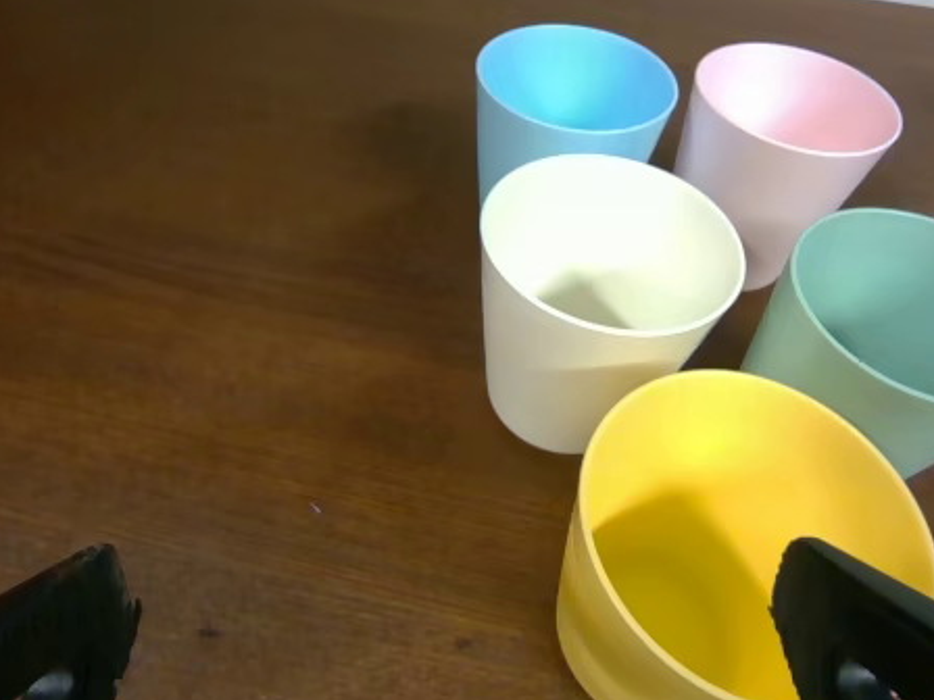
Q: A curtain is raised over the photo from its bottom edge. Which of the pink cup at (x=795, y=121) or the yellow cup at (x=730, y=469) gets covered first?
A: The yellow cup.
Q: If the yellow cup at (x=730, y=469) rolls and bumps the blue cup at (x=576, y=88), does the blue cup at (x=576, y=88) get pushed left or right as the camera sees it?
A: Left.
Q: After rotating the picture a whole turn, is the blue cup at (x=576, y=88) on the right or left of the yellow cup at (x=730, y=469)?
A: Left.
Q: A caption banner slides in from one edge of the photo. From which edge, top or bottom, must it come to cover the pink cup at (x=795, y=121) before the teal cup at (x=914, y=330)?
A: Top.
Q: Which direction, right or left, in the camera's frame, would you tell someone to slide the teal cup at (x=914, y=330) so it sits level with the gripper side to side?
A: Left.
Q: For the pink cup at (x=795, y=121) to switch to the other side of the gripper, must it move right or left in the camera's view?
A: Left.
